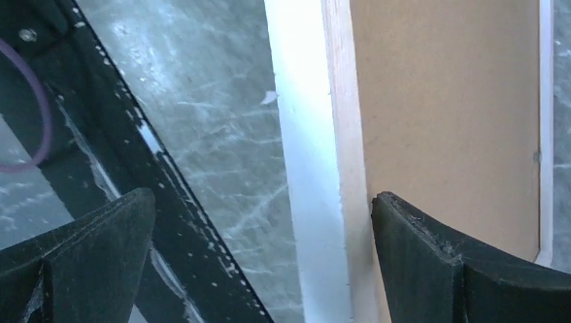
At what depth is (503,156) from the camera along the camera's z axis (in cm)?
25.8

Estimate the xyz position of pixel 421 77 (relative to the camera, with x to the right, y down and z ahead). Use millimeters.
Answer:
(58, -36, 179)

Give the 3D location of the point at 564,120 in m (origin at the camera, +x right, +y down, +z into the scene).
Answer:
(0.263, -0.039, 0.396)

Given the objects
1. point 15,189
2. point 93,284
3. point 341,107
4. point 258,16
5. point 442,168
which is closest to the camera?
point 93,284

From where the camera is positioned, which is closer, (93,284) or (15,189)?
(93,284)

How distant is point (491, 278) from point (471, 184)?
0.167 meters

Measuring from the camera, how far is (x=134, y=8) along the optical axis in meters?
0.370

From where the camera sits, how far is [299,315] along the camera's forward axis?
0.453 m

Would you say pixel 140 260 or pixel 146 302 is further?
pixel 146 302

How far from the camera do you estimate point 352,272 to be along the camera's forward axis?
0.132 meters

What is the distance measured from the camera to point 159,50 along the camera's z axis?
0.380 m

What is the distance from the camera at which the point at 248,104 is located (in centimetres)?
39.3

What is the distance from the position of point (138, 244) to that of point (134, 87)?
11.40 inches

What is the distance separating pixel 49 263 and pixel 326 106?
0.078 metres

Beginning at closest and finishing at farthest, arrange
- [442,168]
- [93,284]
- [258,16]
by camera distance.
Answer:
[93,284] < [442,168] < [258,16]

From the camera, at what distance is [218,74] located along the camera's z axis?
15.17 inches

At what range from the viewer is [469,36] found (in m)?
0.215

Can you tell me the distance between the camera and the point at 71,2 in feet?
1.205

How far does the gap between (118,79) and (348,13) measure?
31.9cm

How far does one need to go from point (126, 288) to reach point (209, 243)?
31.2 cm

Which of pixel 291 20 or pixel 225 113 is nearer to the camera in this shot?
pixel 291 20

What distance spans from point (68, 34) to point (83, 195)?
15.4 cm

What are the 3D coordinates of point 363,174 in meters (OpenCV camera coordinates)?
(0.025, 0.004, 0.133)
